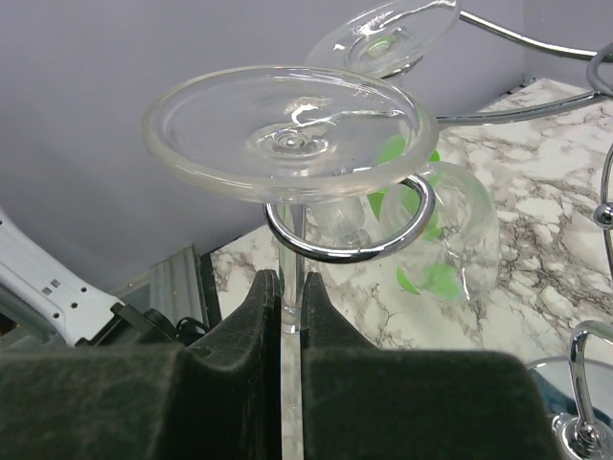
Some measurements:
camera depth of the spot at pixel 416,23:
158mm
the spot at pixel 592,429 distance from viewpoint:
280mm
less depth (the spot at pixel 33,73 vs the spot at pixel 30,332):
the spot at pixel 33,73
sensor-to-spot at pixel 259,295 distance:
113mm
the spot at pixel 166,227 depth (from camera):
682mm
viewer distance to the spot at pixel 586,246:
423mm
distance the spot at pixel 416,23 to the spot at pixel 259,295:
131mm
